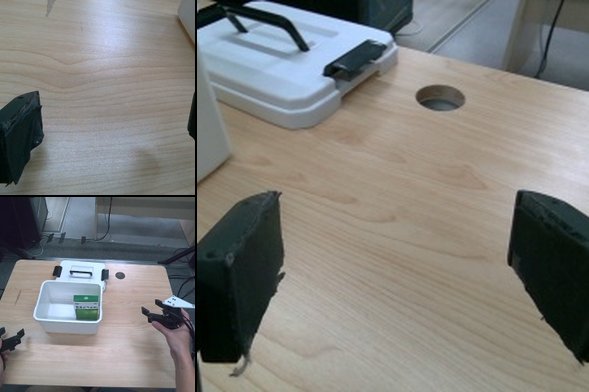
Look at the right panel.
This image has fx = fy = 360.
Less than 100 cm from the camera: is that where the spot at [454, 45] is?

No

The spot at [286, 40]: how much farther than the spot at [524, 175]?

9.6 cm

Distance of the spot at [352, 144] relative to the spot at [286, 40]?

16.9 cm

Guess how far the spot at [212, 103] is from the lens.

24.4 cm

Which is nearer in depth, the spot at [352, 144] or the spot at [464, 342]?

The spot at [464, 342]

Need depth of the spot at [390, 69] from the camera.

39.8 cm

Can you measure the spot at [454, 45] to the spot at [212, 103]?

163.1 cm

